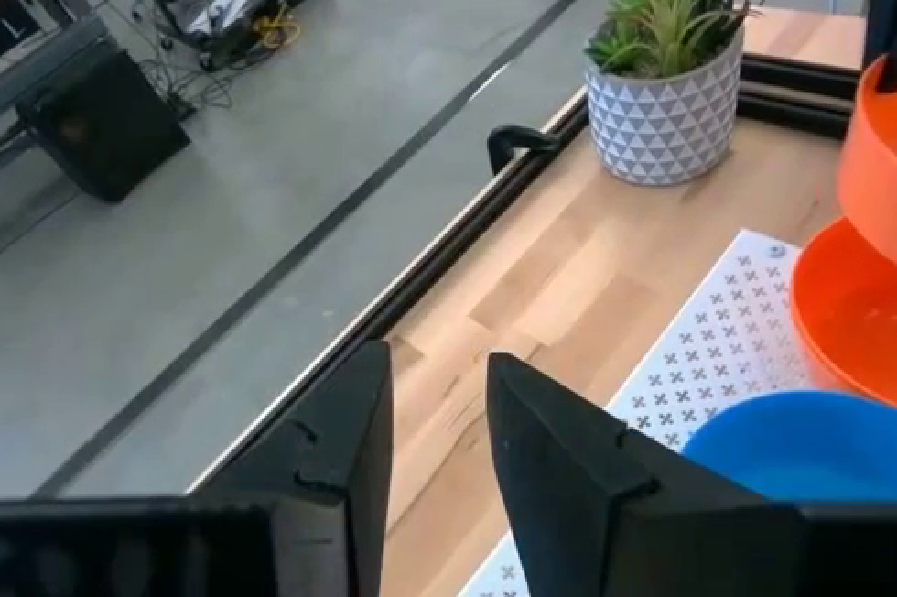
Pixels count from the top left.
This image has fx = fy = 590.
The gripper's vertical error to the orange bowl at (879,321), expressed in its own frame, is 2.5 in down.
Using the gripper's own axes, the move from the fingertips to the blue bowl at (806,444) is 6.7 in to the right, 3.9 in down and 4.6 in forward.
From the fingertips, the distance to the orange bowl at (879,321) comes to 11.4 in.
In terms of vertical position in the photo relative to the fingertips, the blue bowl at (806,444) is further down.
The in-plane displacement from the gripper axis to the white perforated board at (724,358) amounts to 6.7 in to the right and 3.8 in down.
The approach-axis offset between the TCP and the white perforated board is 7.3 in.
